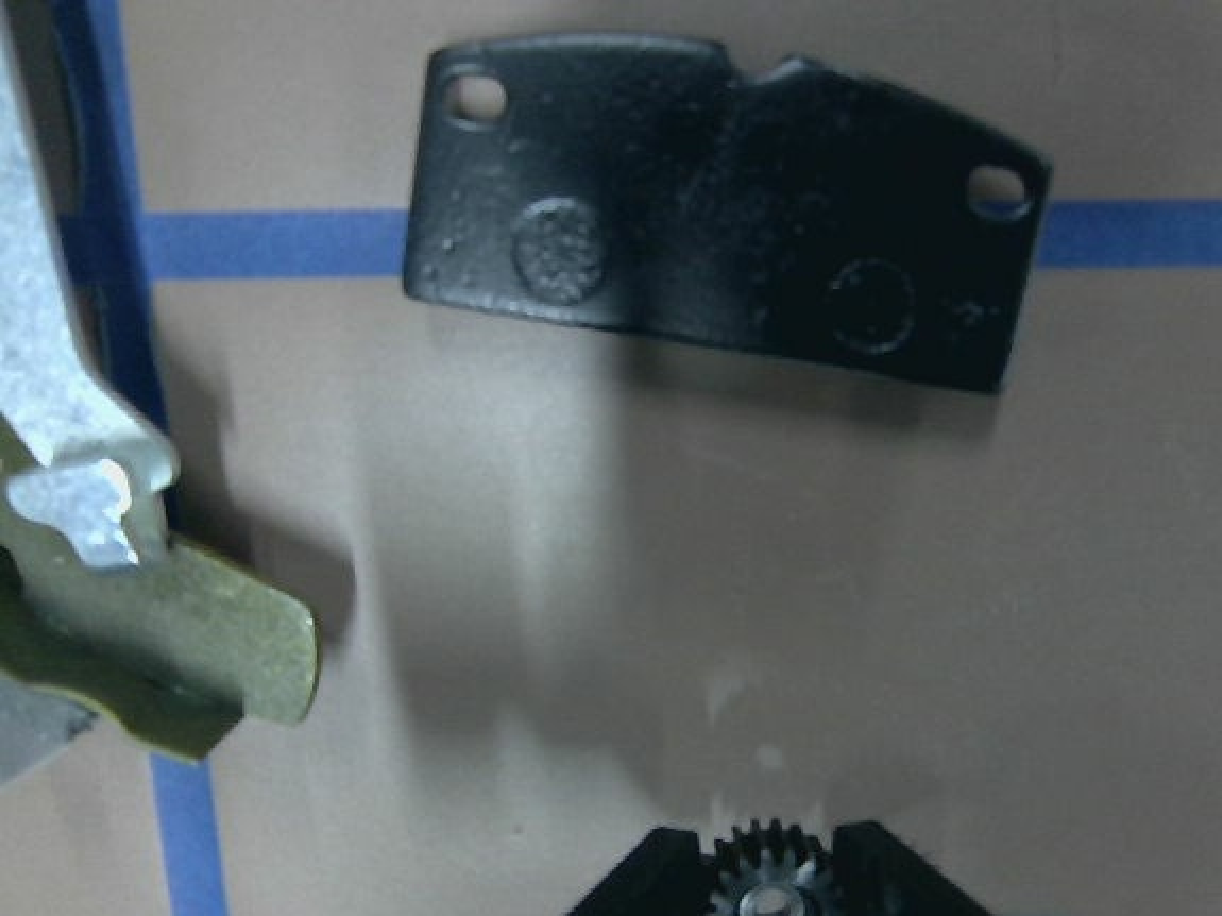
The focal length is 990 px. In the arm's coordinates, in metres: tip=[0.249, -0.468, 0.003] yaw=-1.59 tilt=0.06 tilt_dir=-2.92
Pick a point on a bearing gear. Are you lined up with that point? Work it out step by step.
Bearing gear: pixel (772, 902)
Going straight down, the gripper lands at: (756, 832)
Offset right in the image ≈ -0.001 m
Offset up in the image ≈ 0.009 m, after correcting for the viewing angle (in raw pixels, the point is below the landing spot)
Image right, in the arm's axes = (cos(yaw), sin(yaw)) = (cos(-1.59), sin(-1.59)) = (-0.019, -1.000)
Image up, in the arm's axes = (-sin(yaw), cos(yaw)) = (1.000, -0.019)
Move = offset right × image right + offset up × image up = -0.001 × (-0.019, -1.000) + 0.009 × (1.000, -0.019) = (0.009, 0.001) m
Target = tip + move = (0.249, -0.468) + (0.009, 0.001) = (0.258, -0.467) m
Length of the move = √(0.009² + 0.001²) = 0.009 m
Lined up (within 0.02 m)? 0.009 < 0.02, so yes
